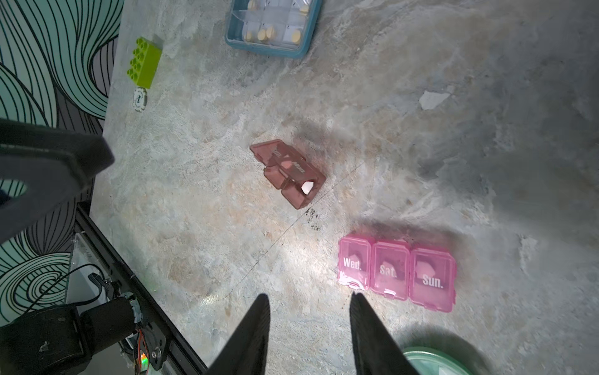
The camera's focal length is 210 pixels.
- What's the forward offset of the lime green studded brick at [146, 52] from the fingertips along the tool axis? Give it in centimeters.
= 31.3
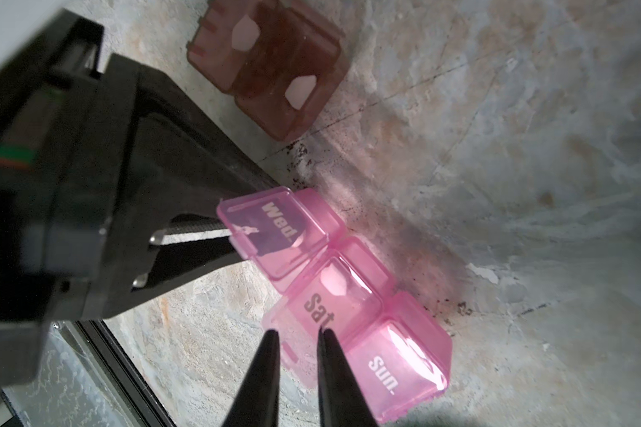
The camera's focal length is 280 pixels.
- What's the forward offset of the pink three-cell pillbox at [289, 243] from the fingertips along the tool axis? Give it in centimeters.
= 1.9
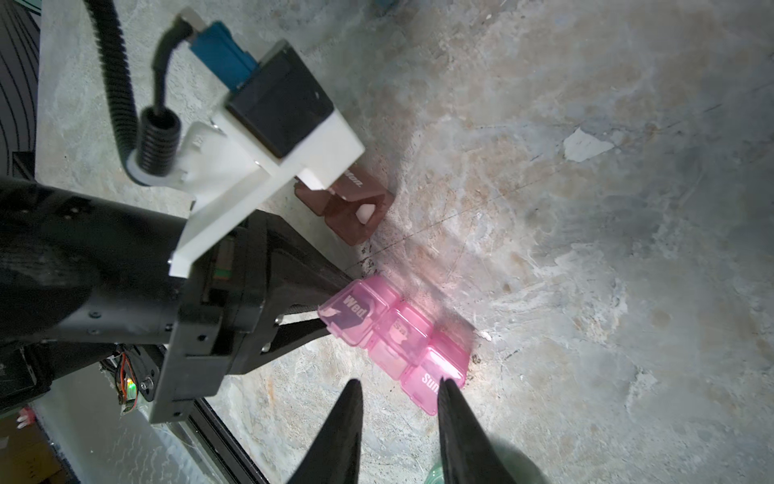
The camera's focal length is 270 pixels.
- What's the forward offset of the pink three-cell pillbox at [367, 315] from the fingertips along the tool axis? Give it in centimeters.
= 6.9
